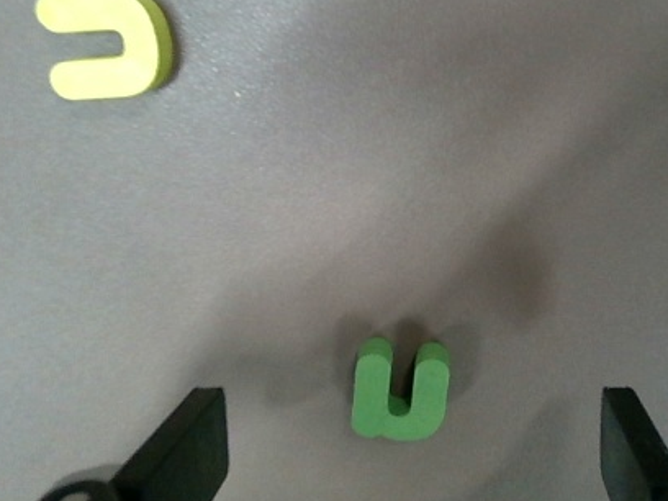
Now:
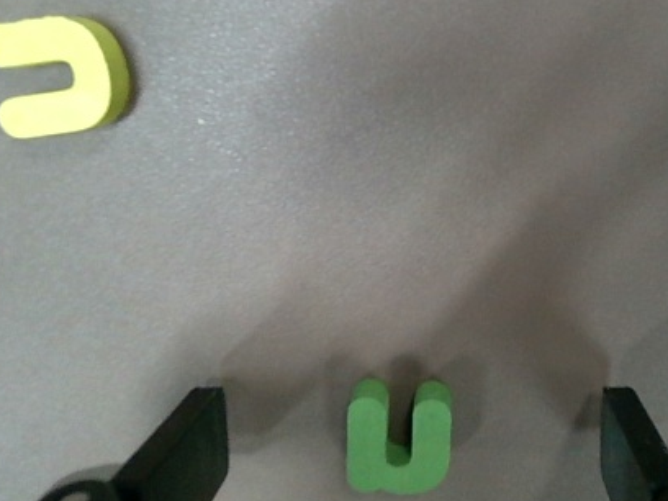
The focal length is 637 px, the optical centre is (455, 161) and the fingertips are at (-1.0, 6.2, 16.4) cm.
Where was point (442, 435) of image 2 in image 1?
[440, 391]
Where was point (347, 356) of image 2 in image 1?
[358, 315]
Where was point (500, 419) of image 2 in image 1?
[490, 380]
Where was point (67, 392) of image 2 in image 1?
[96, 334]
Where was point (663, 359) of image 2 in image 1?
[640, 336]
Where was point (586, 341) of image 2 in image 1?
[573, 316]
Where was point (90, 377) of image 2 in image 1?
[119, 321]
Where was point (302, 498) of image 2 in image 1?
[307, 440]
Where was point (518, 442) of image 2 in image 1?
[505, 401]
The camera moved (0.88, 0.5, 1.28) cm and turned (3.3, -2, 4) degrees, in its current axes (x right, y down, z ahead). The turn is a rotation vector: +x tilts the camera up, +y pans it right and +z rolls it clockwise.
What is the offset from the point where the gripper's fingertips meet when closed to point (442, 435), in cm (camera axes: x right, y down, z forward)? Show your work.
Same point in image 1: (440, 391)
Lens distortion: small
With the camera's turn undone = (440, 391) rotated by (-3.3, 2, -4) degrees = (480, 433)
Shift in x = 480 - 442 = 38 px
Pixels from centre = 480 - 455 = 25 px
Depth = (focal length * move right - pixels from centre * move ahead) / shift = (637 * 0.88 - 25 * 1.28) / 38 = (560.56 - 32) / 38 = 528.56 / 38 = 13.9 cm
Right of the camera = (x - centre x) * depth / focal length = (442 - 455) * 13.9 / 637 = -0.3 cm
Down from the camera = (y - centre y) * depth / focal length = (435 - 161) * 13.9 / 637 = 6.0 cm
Offset = (right, down, depth) - fingertips = (-0.3, 6.0, 13.9) - (-1.0, 6.2, 16.4) = (0.7, -0.2, -2.5) cm
Between the fingers? yes
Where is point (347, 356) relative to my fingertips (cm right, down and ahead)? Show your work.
Same point in image 1: (358, 315)
Lens distortion: small
With the camera's turn undone = (358, 315) rotated by (-3.3, 2, -4) degrees = (392, 359)
Shift in x = 392 - 347 = 45 px
Pixels from centre = 392 - 455 = -63 px
Depth = (focal length * move right - pixels from centre * move ahead) / shift = (637 * 0.88 - (-63) * 1.28) / 45 = (560.56 - (-80.64)) / 45 = 641.2 / 45 = 14.2 cm
Right of the camera = (x - centre x) * depth / focal length = (347 - 455) * 14.2 / 637 = -2.4 cm
Down from the camera = (y - centre y) * depth / focal length = (356 - 161) * 14.2 / 637 = 4.3 cm
Offset = (right, down, depth) - fingertips = (-2.4, 4.3, 14.2) - (-1.0, 6.2, 16.4) = (-1.4, -1.9, -2.2) cm
Between the fingers? no
